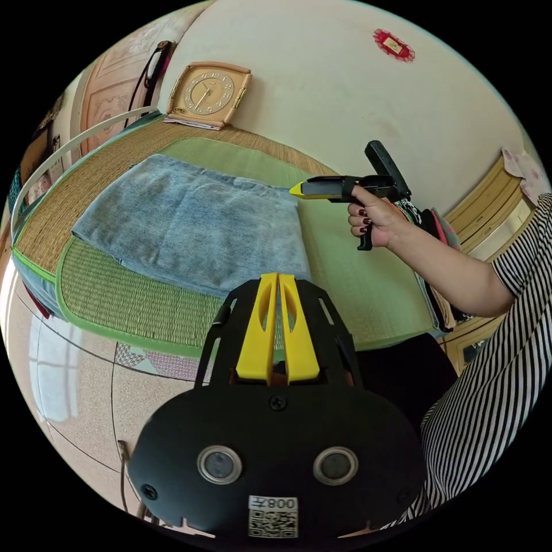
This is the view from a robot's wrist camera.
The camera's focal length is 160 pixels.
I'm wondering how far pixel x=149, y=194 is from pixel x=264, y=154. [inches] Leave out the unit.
22.7
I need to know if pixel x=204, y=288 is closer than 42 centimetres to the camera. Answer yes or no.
yes
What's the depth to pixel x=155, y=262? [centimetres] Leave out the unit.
17.8
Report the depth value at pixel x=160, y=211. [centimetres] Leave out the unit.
20.5
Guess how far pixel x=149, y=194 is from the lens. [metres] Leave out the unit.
0.201
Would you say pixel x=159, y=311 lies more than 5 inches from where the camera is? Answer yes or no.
yes
